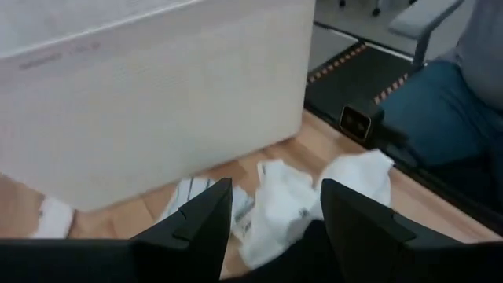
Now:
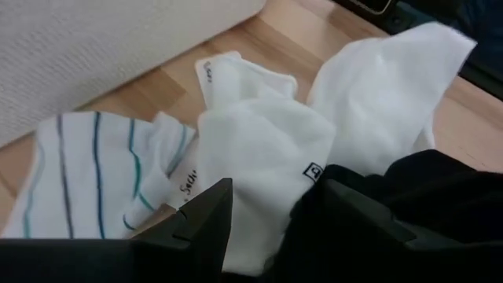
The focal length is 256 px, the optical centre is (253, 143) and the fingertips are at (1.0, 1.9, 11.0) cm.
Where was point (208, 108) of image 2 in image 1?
[261, 187]
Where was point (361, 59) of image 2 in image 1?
[342, 166]
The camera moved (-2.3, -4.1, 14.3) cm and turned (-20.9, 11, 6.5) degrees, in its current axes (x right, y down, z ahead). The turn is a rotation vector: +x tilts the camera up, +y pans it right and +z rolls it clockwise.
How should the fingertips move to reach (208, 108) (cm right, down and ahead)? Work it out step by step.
Match in image 1: (261, 187)
Lens distortion: small, but the shift is too small to rely on once the turn is undone
Depth ≈ 17.8 cm
Right of the camera = (x − centre x) × depth ÷ focal length = (208 − 253) × 17.8 ÷ 256 = -3.1 cm
Down from the camera = (y − centre y) × depth ÷ focal length = (108 − 143) × 17.8 ÷ 256 = -2.4 cm
From the fingertips = (right, down, depth) − fingertips = (-3.1, -2.4, 17.8) − (1.0, 1.9, 11.0) = (-4.1, -4.3, 6.8) cm
Would the fingertips close on that exact spot? no
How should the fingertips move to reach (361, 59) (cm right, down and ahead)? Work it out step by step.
Match in image 1: (342, 166)
Lens distortion: small
Corrected for the turn = (342, 166) rotated by (20.9, -11, -6.5) degrees = (288, 64)
Disparity in x = 288 − 361 = -73 px
Pixels from centre = 288 − 253 = 35 px
Depth = (focal length × move right − pixels from centre × move ahead) ÷ disparity = (256 × (-2.3) − 35 × 14.3) ÷ (-73) = (-588.8 − 500.5) ÷ (-73) = -1089.3 ÷ (-73) = 14.9 cm
Right of the camera = (x − centre x) × depth ÷ focal length = (361 − 253) × 14.9 ÷ 256 = 6.3 cm
Down from the camera = (y − centre y) × depth ÷ focal length = (59 − 143) × 14.9 ÷ 256 = -4.9 cm
From the fingertips = (right, down, depth) − fingertips = (6.3, -4.9, 14.9) − (1.0, 1.9, 11.0) = (5.3, -6.8, 3.9) cm
Would the fingertips close on that exact spot? no
